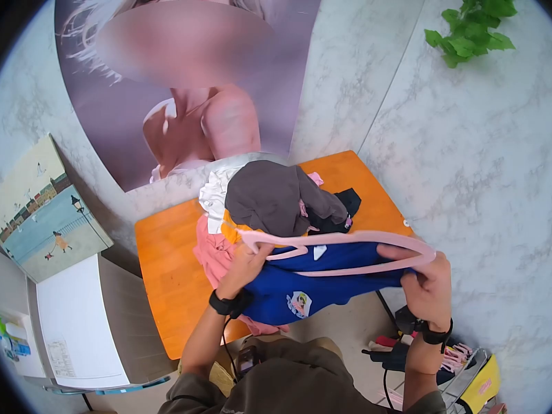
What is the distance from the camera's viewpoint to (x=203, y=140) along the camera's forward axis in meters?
0.665

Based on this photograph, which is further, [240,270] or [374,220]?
[374,220]

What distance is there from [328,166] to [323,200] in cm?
32.4

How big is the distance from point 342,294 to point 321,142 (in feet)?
2.565

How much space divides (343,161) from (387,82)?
499 mm

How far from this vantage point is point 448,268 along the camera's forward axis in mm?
154

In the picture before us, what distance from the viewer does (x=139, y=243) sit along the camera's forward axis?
2.413ft

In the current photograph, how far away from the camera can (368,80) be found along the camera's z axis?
71.5cm

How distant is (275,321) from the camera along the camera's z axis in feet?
1.592

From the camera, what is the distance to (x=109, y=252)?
33.14 inches

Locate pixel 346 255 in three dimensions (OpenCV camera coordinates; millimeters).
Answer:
(82, 57, 232)

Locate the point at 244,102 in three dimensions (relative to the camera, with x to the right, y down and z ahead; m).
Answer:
(-0.105, -0.335, 0.620)

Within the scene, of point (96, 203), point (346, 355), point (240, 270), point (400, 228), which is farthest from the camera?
point (346, 355)

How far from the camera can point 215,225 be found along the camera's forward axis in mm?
749

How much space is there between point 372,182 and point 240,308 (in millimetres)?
911

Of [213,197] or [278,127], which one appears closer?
[278,127]

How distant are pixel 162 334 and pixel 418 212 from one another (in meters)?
1.236

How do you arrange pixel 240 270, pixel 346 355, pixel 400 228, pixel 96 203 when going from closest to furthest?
1. pixel 240 270
2. pixel 96 203
3. pixel 400 228
4. pixel 346 355

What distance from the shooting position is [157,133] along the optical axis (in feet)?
1.809

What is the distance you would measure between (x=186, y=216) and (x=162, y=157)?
30.6 centimetres

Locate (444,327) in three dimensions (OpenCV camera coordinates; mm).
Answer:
(215, 157, 175)

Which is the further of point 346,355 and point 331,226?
point 346,355

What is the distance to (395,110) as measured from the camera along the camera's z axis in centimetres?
80.6
